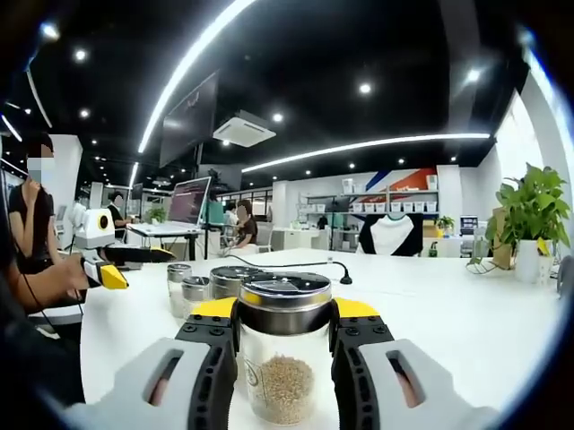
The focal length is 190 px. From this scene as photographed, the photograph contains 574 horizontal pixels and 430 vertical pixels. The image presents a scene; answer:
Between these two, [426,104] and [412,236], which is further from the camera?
[426,104]

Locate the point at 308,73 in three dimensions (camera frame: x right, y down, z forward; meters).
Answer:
(0.329, -1.971, 2.066)

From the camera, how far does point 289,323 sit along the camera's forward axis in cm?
8.3

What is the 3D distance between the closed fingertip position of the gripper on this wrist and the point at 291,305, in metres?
0.046

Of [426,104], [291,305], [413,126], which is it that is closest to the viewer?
[291,305]

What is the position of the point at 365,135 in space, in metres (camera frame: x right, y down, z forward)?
(1.793, -1.779, 3.701)

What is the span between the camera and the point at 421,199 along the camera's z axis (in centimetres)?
384.8

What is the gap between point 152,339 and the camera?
16.9 cm

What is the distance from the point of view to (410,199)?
4.072m

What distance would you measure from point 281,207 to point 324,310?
5.842 metres

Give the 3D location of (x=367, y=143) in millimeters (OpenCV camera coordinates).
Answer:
(1678, -1464, 3425)

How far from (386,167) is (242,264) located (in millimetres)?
5304

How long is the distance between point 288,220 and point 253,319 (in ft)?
19.250

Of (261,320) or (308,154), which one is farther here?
(308,154)

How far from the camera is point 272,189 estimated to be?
6.072 meters

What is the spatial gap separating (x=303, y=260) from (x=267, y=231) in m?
1.844

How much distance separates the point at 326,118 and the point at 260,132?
1271mm

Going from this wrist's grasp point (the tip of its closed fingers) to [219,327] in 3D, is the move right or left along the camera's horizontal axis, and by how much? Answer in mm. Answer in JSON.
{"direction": "left", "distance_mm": 40}

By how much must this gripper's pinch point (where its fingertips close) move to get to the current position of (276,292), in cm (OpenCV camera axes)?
(-1.6, -1.6, -3.8)

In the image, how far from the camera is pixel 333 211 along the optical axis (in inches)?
152.53

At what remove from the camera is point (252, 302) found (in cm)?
8.9

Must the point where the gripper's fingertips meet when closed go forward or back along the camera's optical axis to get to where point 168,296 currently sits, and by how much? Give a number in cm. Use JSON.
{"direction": "forward", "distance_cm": 20.1}

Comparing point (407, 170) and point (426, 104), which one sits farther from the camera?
point (407, 170)

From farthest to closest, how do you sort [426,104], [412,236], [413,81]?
[426,104], [413,81], [412,236]

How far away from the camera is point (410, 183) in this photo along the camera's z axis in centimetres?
424.1

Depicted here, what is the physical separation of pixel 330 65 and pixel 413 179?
3.809 meters

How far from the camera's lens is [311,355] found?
8.5 cm
